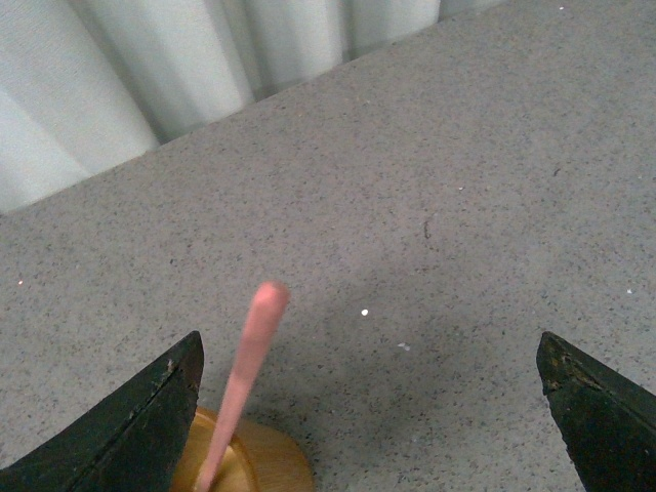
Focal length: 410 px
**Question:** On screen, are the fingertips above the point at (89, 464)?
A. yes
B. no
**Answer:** A

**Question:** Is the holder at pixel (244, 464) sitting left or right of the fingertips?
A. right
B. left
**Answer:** B

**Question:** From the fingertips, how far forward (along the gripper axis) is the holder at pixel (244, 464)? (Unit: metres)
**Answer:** 0.016 metres

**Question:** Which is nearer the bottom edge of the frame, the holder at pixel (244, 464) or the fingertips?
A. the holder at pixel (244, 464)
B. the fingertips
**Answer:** A

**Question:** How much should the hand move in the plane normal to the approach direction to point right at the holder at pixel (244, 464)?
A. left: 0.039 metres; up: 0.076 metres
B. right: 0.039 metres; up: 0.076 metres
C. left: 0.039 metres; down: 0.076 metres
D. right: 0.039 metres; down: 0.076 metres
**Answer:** C

